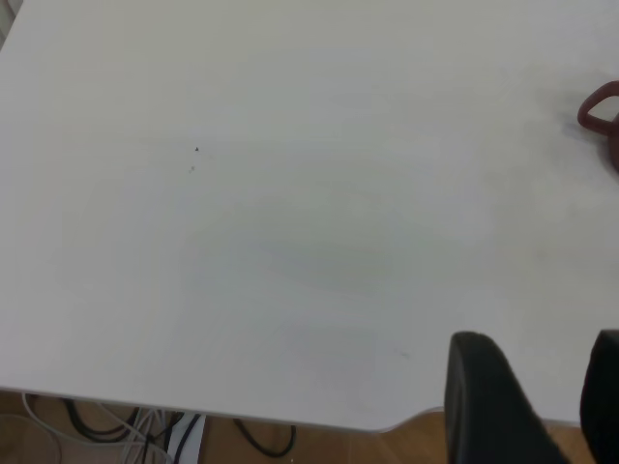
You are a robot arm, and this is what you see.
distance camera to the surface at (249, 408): 45.9 centimeters
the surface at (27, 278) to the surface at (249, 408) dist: 21.7 centimeters
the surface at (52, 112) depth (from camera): 57.4 centimeters
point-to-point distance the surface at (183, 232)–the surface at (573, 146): 37.5 centimeters
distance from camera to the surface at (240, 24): 62.9 centimeters
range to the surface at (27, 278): 50.0 centimeters
